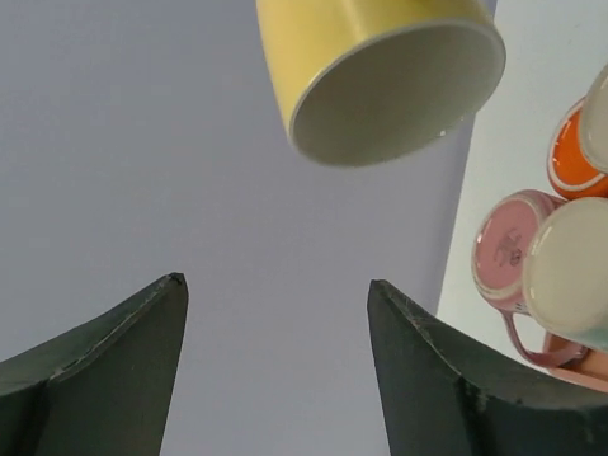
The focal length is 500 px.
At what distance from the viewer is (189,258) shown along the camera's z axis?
60.2 cm

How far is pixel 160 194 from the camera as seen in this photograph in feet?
1.959

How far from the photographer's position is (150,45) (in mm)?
607

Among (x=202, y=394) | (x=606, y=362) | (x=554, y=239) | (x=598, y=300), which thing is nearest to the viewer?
(x=598, y=300)

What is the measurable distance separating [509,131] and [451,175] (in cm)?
10.9

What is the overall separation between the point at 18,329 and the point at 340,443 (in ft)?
1.350

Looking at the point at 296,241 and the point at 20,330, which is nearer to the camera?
the point at 20,330

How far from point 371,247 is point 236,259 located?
7.13 inches

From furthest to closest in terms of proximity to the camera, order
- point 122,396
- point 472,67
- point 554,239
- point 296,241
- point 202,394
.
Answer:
point 296,241 > point 202,394 > point 554,239 > point 472,67 > point 122,396

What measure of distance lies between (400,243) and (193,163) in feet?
0.963

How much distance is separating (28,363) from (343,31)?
0.414ft

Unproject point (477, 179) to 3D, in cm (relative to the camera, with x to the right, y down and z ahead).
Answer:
(22.9, -6.3, 66.4)

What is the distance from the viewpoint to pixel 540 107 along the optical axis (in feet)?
1.898

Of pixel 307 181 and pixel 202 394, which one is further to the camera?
pixel 307 181

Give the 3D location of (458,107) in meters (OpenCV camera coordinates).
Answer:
(0.061, -0.047, 0.198)

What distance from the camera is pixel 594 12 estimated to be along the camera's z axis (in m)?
0.533

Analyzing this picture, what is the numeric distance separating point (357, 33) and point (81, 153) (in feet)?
1.650

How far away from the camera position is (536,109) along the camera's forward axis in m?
0.586

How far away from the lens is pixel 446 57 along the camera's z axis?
18.4cm

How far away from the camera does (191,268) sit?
1.972 feet

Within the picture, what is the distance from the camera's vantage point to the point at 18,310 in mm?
542

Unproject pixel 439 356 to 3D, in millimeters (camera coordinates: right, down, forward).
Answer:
(24, 22, 87)

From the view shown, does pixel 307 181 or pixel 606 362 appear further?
pixel 307 181
